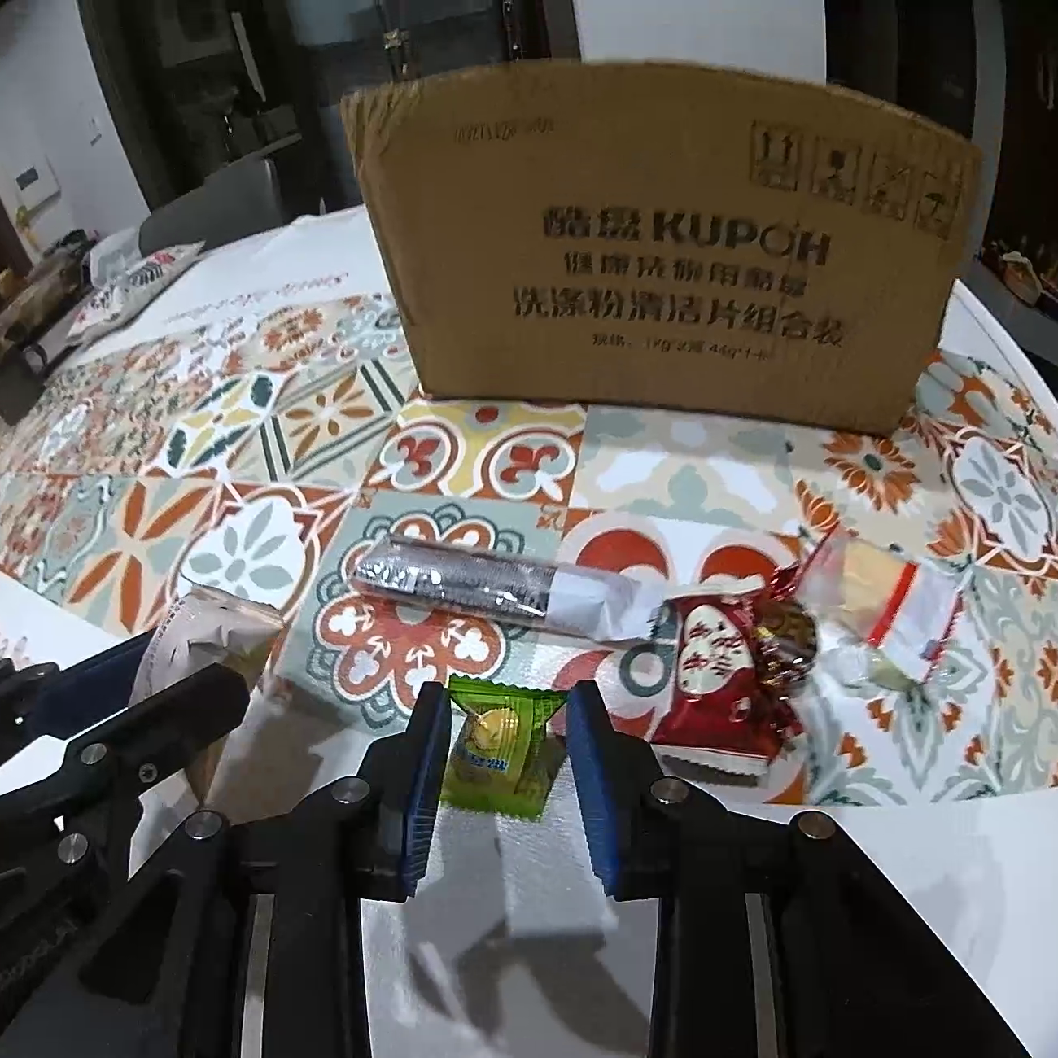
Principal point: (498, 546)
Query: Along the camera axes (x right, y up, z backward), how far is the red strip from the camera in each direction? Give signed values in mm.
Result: 127, -16, -130
